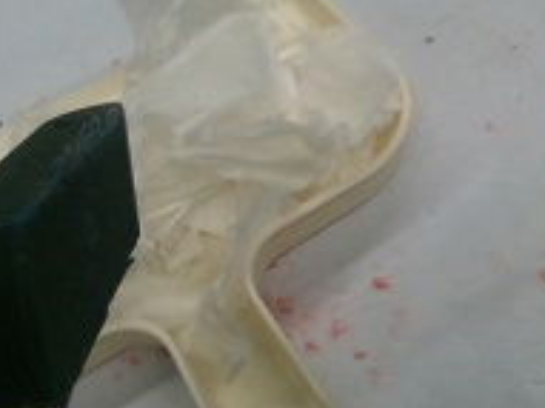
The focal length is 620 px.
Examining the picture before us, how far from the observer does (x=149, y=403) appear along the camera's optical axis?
0.167 m

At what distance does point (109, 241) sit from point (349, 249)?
9.4 cm

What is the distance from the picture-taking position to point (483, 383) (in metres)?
0.155

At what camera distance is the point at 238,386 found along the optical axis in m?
0.165

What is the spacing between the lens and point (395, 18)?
0.227 meters

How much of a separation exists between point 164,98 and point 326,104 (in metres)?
0.047

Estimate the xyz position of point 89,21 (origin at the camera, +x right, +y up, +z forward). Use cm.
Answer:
(-7.3, 7.3, 25.2)

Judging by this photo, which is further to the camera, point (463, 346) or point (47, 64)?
point (47, 64)

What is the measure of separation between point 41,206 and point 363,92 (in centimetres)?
11.4

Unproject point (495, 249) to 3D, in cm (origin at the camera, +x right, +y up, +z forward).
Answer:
(6.4, -1.3, 17.3)

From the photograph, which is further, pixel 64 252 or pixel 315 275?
pixel 315 275

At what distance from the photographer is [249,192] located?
0.164 m

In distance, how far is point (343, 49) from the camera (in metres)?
0.178

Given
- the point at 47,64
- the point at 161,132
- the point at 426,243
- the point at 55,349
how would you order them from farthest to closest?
the point at 47,64, the point at 426,243, the point at 161,132, the point at 55,349

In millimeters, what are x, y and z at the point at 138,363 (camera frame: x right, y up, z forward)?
(-36, -43, 173)

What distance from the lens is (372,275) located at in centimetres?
17.5

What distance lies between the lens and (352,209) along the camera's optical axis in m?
0.185

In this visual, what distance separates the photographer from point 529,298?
164 mm

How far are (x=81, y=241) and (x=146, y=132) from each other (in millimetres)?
72

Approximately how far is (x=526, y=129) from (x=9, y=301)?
0.541ft

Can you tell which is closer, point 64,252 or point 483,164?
point 64,252

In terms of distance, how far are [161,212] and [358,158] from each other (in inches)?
2.34

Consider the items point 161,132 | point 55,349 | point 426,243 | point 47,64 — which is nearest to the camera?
point 55,349
